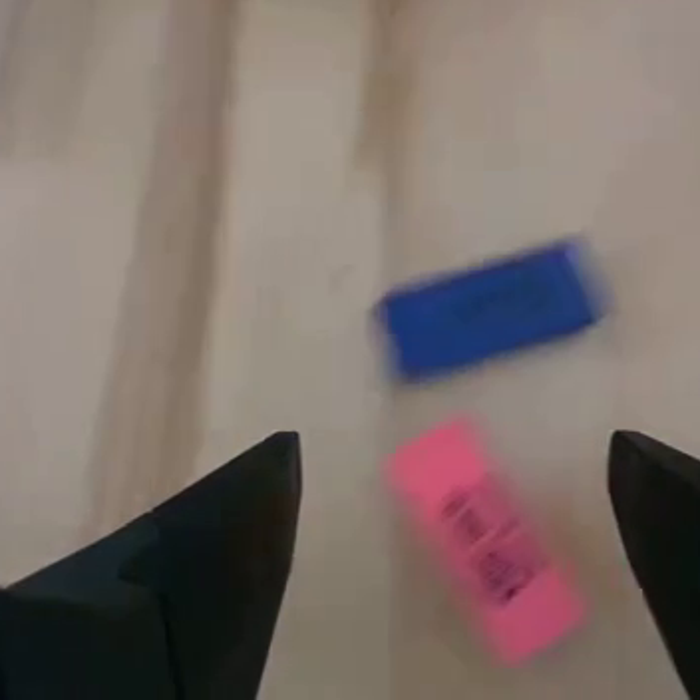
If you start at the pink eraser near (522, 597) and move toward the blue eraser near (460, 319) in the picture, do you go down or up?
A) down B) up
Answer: B
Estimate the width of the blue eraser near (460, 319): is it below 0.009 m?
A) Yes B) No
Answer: B
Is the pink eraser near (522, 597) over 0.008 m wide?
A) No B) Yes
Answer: B
